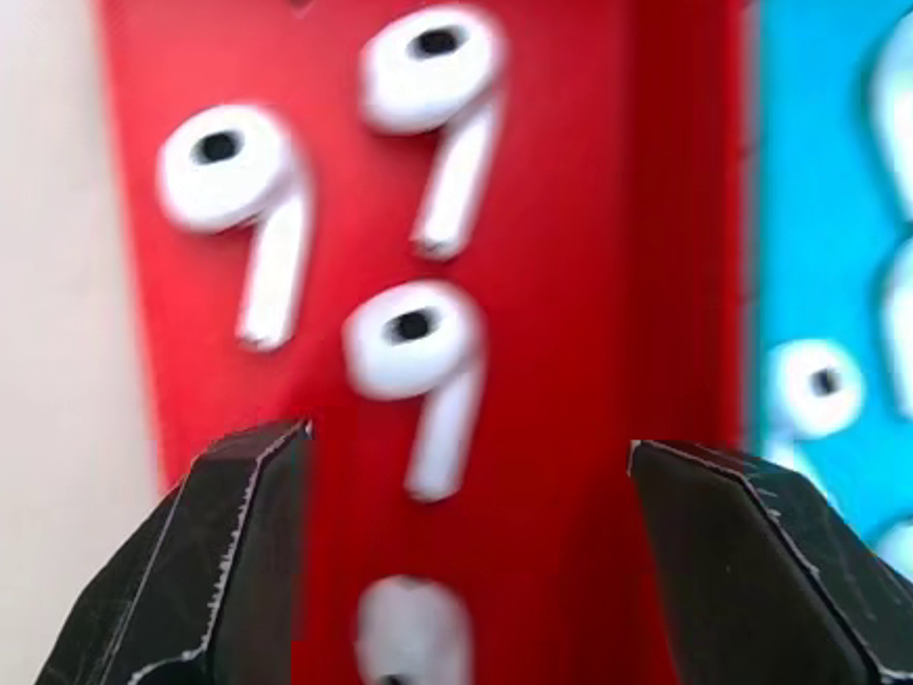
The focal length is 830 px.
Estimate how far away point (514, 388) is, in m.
0.120
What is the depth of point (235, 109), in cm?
9.9
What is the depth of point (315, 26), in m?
0.108
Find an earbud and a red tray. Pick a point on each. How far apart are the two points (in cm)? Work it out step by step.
Earbud: pixel (231, 170), depth ≈ 10.0 cm
Red tray: pixel (599, 264), depth ≈ 11.8 cm
Gap across the image ≈ 4.9 cm
Depth gap = 11.8 - 10.0 = 1.8 cm
Straight-line distance = √(gap across the image² + depth gap²) = √(4.9² + 1.8²) = 5.2 cm
